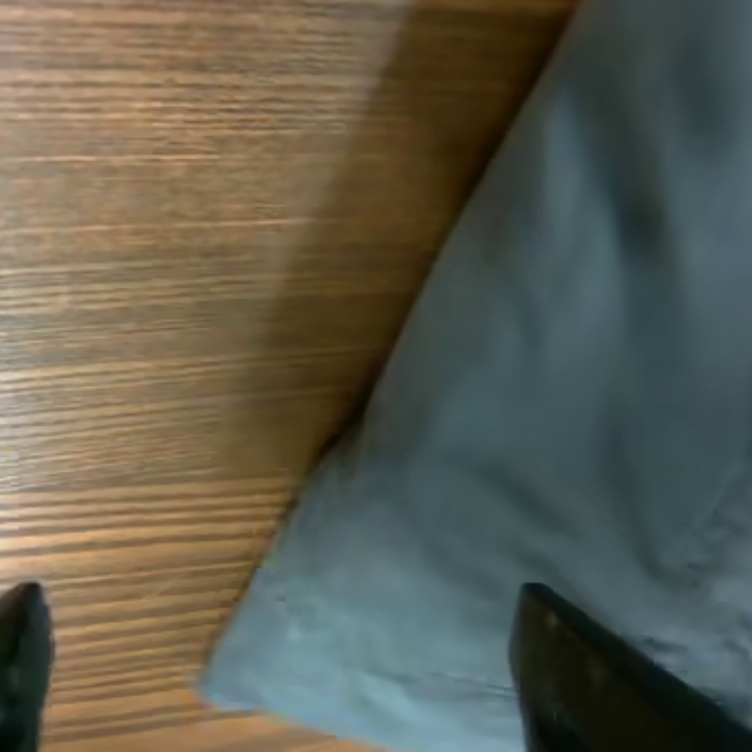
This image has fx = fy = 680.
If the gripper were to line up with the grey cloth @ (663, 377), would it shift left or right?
Right.

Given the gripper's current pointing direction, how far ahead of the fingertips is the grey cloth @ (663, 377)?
Approx. 0.112 m.

